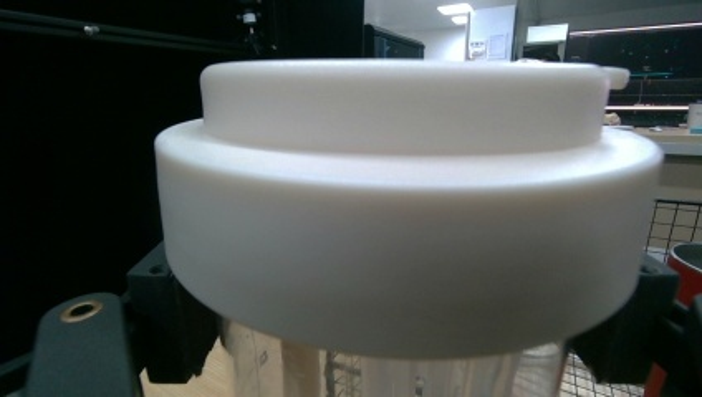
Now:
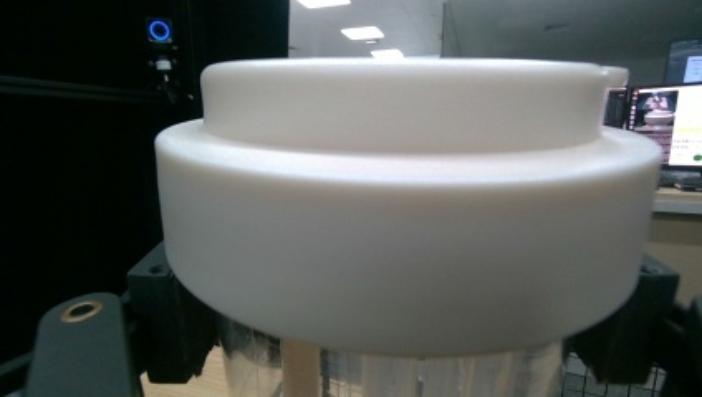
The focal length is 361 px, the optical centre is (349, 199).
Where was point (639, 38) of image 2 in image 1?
out of view
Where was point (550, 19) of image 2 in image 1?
out of view
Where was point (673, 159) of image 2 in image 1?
out of view
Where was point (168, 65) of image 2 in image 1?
[253, 18]
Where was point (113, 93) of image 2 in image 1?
[209, 45]
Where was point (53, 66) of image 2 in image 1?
[164, 21]
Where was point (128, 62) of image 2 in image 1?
[219, 15]
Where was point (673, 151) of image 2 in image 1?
out of view
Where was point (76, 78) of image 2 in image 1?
[180, 31]
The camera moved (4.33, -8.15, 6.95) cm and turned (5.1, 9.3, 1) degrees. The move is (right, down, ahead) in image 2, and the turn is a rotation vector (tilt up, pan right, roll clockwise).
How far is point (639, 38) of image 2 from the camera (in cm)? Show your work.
In image 1: out of view, so can't triangulate
Depth by eye ≈ 336.0 cm
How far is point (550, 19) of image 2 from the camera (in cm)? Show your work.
In image 1: out of view, so can't triangulate
Depth by eye ≈ 348.7 cm
